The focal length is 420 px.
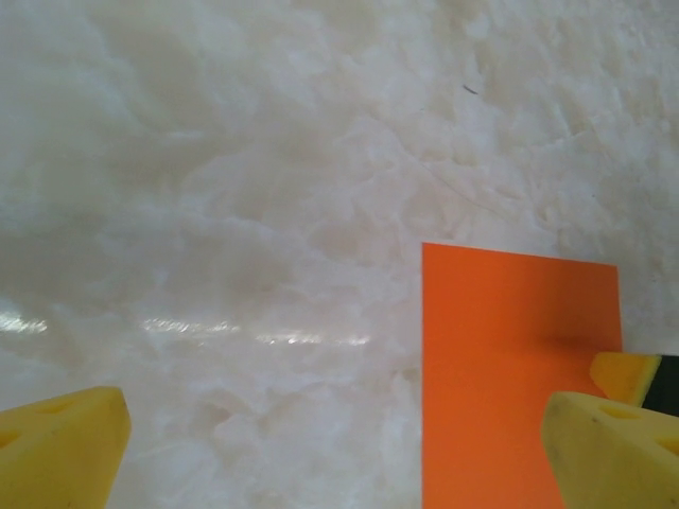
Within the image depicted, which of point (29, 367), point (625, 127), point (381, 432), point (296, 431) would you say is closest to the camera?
point (29, 367)

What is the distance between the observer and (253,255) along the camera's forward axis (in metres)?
0.171

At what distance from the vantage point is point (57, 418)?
0.075 metres

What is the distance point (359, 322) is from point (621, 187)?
10.28 inches

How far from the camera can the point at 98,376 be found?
14.0cm

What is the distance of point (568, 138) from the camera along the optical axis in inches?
11.40

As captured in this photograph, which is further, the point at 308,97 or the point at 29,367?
the point at 308,97

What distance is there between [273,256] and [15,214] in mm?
89

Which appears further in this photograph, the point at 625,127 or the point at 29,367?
the point at 625,127

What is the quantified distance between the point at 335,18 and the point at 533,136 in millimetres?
151

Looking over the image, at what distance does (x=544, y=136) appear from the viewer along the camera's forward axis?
0.276 meters

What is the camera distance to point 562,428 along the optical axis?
8.7cm

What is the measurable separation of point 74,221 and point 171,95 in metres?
0.059

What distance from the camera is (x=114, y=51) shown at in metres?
0.152

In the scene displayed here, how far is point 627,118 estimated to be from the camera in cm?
33.4

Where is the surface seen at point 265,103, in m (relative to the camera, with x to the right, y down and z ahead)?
(-0.029, -0.067, 0.179)

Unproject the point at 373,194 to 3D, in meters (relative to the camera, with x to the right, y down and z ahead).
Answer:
(0.020, -0.031, 0.203)
